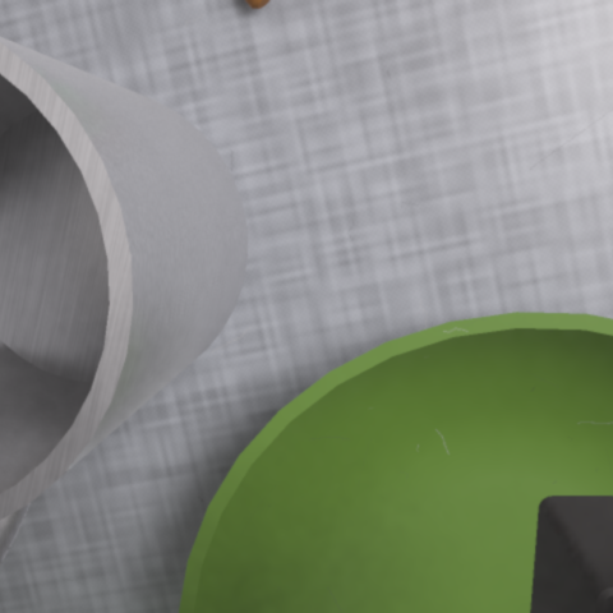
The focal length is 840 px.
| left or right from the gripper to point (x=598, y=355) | Right. |
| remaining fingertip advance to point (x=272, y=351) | 9.7cm. |
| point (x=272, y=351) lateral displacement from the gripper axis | 0.7cm to the right. |
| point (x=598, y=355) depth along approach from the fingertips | 6.7cm. |
